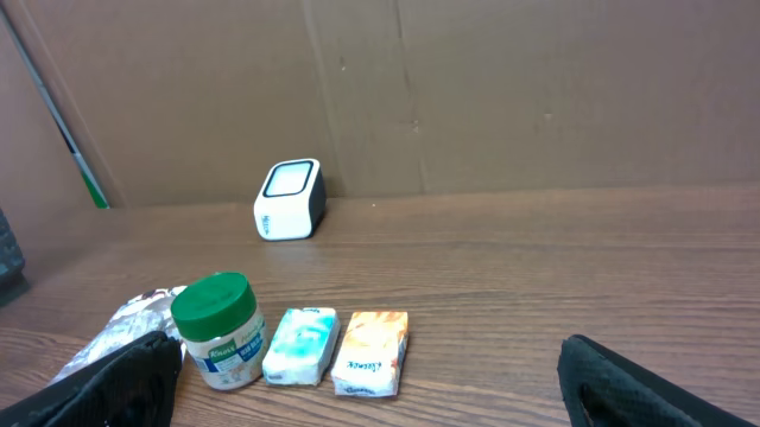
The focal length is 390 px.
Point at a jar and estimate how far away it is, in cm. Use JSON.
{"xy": [217, 316], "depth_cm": 30.2}
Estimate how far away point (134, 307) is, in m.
0.416
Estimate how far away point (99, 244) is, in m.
0.716
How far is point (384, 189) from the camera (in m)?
0.672
